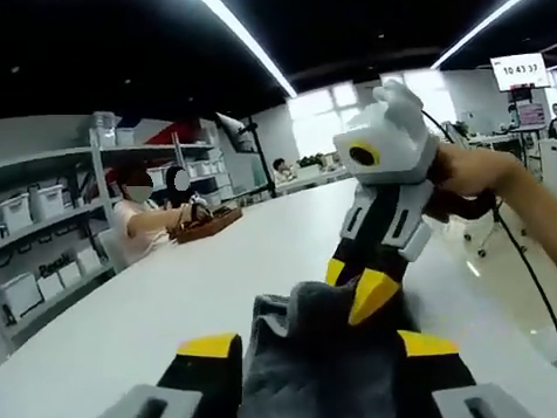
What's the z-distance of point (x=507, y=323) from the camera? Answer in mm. around 128mm
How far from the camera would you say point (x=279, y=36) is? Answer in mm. around 2924mm
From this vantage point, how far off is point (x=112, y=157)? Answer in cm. around 243.0cm
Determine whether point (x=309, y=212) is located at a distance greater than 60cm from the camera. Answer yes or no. yes
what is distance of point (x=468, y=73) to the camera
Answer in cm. around 392.7cm
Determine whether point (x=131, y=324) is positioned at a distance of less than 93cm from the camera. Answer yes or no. yes
